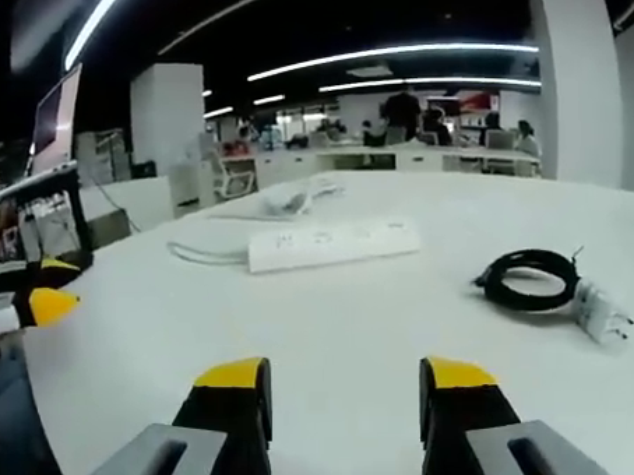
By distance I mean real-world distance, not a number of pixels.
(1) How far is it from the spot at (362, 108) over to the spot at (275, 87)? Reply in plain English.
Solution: Measured in 3D, the distance from the spot at (362, 108) to the spot at (275, 87) is 171 cm.
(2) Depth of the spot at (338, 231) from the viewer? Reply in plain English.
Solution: The spot at (338, 231) lies at roughly 35 cm from the camera.
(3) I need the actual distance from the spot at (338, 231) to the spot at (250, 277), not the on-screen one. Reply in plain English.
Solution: The straight-line distance between the spot at (338, 231) and the spot at (250, 277) is 11 cm.
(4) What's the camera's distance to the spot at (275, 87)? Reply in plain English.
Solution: The spot at (275, 87) is at a depth of 511 cm.
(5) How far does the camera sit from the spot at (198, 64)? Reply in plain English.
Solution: The image puts the spot at (198, 64) at a depth of 433 cm.
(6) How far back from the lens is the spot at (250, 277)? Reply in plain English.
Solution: The z-distance from the camera to the spot at (250, 277) is 32 cm.
